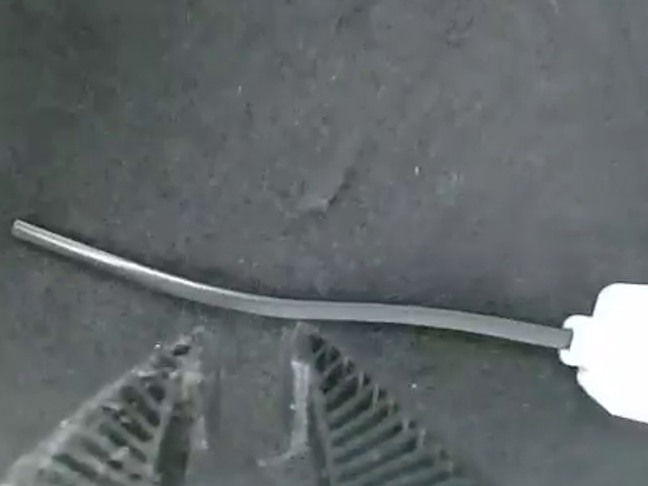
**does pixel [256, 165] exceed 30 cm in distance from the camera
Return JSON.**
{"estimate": false}

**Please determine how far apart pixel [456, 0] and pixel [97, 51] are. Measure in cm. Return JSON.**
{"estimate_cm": 8.0}

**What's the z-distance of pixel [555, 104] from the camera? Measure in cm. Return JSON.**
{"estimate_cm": 16.7}

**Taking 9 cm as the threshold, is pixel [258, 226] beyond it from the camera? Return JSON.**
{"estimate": true}

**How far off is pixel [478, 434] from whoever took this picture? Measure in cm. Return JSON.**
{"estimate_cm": 18.1}

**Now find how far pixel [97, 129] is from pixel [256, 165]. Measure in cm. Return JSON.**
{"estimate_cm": 3.7}

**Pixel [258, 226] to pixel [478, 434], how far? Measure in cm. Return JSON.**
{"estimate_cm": 7.6}

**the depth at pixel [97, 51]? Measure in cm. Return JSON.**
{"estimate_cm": 15.9}

